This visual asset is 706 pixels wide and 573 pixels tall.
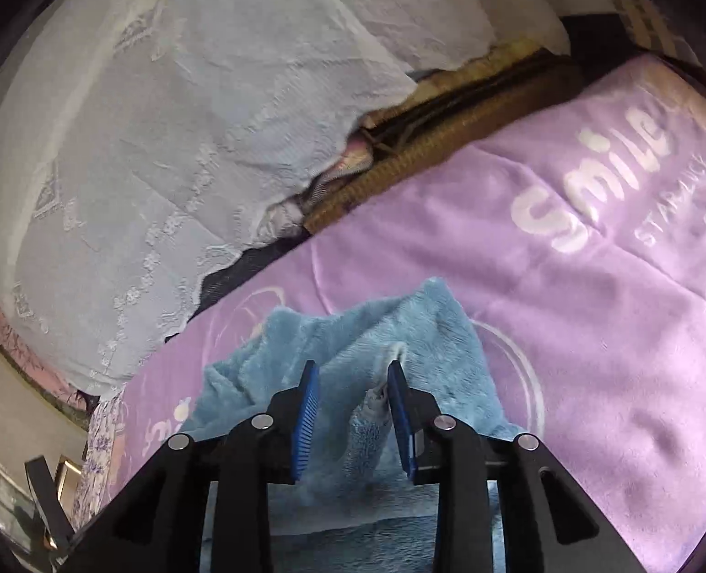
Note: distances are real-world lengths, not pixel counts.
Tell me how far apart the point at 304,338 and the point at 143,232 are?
1.590 ft

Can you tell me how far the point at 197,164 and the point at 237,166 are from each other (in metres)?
0.08

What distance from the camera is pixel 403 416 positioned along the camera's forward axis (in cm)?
8.2

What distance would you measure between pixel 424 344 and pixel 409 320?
0.070ft

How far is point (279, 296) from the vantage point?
331 mm

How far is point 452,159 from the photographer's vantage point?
28.5cm

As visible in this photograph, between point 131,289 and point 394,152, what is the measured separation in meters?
0.65

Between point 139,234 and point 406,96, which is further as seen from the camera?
point 139,234

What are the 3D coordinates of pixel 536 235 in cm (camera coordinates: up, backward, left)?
(3.9, -17.7, -13.7)

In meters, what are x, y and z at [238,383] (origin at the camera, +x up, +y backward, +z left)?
(-0.102, -0.270, 0.122)

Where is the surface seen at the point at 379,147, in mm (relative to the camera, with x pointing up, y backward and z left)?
(249, -459, -48)

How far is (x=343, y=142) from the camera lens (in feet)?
1.35

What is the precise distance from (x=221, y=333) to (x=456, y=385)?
35.9 cm

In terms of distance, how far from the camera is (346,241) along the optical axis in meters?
0.31

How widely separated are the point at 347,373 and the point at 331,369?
1.6 centimetres

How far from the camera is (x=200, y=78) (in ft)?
1.08

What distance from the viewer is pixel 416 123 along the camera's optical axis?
1.338 feet

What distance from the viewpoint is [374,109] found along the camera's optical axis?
36.6 cm

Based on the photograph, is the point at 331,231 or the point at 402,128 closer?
the point at 331,231

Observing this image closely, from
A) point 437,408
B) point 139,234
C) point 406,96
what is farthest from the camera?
point 139,234

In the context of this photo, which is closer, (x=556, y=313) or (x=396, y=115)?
(x=556, y=313)

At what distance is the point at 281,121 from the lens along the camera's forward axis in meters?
0.39

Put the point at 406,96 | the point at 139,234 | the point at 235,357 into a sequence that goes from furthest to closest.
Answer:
the point at 139,234 > the point at 406,96 > the point at 235,357
